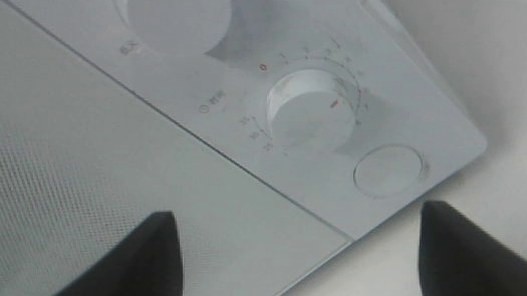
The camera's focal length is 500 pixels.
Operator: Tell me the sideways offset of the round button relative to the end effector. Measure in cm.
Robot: 5.1 cm right
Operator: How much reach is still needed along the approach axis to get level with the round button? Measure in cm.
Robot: 12.0 cm
